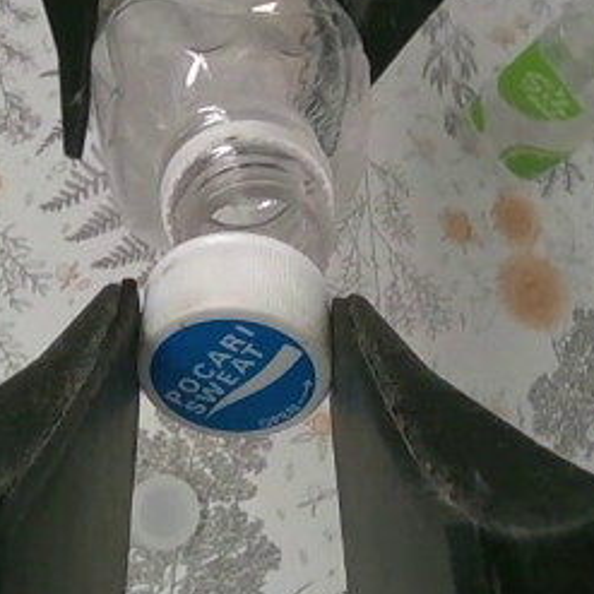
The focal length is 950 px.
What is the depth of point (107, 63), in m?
0.21
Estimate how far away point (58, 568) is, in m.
0.08
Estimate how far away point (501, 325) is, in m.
0.50
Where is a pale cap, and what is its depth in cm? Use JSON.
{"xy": [169, 515], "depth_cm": 41.4}
